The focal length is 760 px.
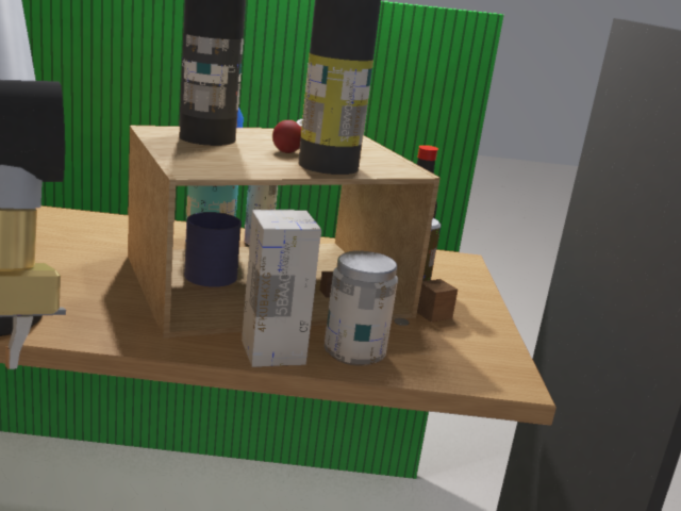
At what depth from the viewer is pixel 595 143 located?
1362 millimetres

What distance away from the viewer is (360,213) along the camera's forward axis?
1.32 m

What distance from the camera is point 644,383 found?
1.07 metres

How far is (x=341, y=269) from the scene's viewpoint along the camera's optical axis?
983 mm

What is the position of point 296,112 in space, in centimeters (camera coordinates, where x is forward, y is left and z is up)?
(164.1, 9.6, 31.0)

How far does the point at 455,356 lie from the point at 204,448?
3.522 feet

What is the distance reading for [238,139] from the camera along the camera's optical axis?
118.4cm

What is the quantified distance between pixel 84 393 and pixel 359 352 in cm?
113.7

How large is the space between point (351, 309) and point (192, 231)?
0.31 metres

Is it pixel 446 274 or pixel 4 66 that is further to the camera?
pixel 446 274

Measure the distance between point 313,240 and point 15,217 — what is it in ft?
1.19

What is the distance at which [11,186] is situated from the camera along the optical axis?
2.243 feet

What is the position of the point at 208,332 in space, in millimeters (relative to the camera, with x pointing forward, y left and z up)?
(1042, 183, -107)

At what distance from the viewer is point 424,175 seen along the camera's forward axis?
1.11 m

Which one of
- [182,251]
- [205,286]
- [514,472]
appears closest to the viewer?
[205,286]

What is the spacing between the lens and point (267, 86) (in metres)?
1.62

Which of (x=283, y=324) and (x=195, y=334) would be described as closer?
(x=283, y=324)
